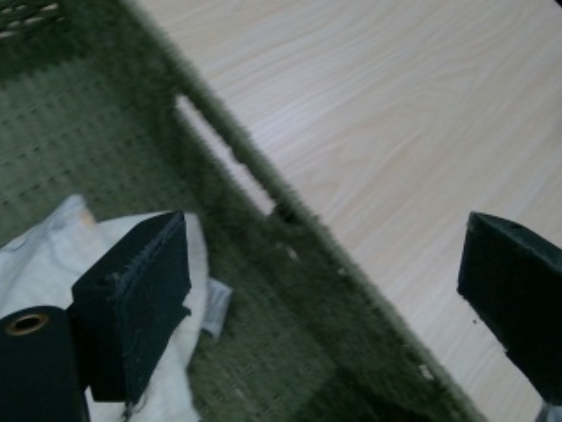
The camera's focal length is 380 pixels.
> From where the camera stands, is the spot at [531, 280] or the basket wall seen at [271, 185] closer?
The spot at [531, 280], I think.
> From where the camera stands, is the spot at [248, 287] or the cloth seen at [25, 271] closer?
The cloth seen at [25, 271], I think.
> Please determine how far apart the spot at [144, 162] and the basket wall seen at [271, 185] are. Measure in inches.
It's about 6 in.
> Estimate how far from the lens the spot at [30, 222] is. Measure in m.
It's 0.24 m away.
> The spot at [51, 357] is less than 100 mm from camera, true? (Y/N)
Y
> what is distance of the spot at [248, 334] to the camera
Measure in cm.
That's 25 cm.
